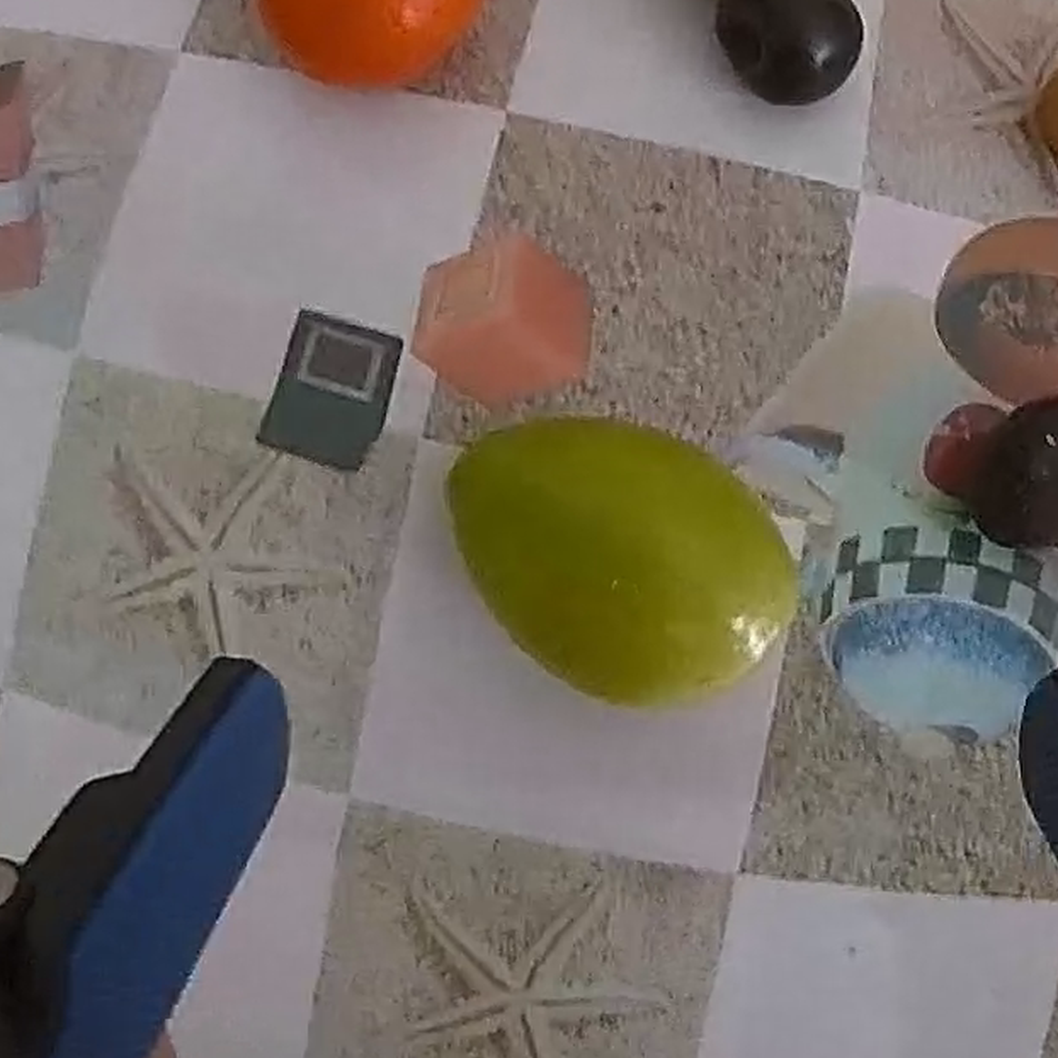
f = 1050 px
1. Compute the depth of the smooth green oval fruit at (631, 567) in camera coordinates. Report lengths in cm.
14.2 cm or so.
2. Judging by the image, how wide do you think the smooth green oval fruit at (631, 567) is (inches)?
I'd put it at 1.9 in.
